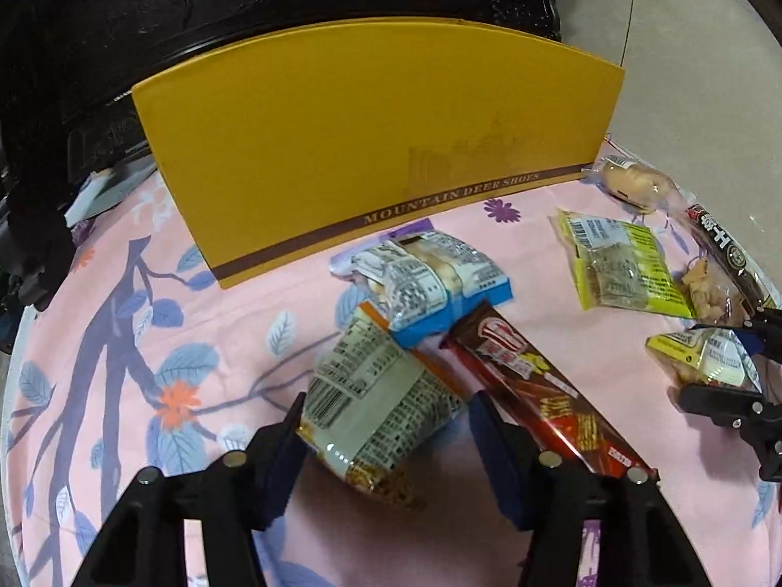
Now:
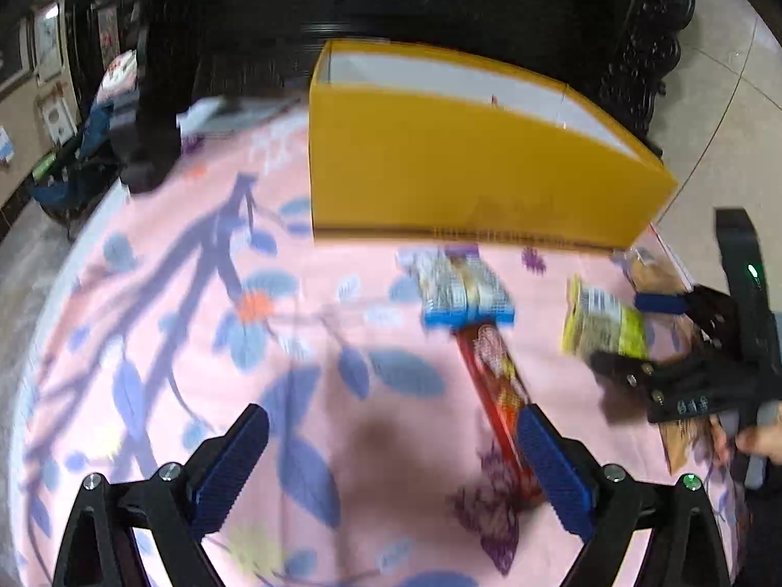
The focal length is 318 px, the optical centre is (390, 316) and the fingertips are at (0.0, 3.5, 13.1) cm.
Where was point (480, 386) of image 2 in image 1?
[510, 403]
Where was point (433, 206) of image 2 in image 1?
[356, 189]
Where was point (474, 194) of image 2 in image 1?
[403, 152]
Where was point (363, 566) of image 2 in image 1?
out of view
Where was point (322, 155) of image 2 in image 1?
[182, 186]
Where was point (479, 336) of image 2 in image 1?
[481, 338]
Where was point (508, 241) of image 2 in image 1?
[464, 199]
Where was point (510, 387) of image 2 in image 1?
[550, 388]
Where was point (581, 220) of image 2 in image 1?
[539, 142]
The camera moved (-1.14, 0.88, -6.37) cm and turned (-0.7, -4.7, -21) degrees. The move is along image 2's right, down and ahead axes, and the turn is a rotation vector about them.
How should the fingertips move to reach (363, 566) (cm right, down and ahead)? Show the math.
Match in image 1: out of view, so can't triangulate
Depth by eye ≈ 12.2 cm
Right of the camera ≈ -1.4 cm
Down from the camera ≈ 12.4 cm
Offset = (right, down, depth) − fingertips = (-1.4, 12.4, 12.2) − (0.0, 3.5, 13.1) = (-1.4, 8.9, -0.9) cm
Between the fingers? no
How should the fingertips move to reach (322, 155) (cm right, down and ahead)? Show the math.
Match in image 1: (182, 186)
Lens distortion: too large to triangulate
Depth by eye ≈ 17.0 cm
Right of the camera ≈ -4.1 cm
Down from the camera ≈ -9.7 cm
Offset = (right, down, depth) − fingertips = (-4.1, -9.7, 17.0) − (0.0, 3.5, 13.1) = (-4.1, -13.2, 3.9) cm
Between the fingers? no
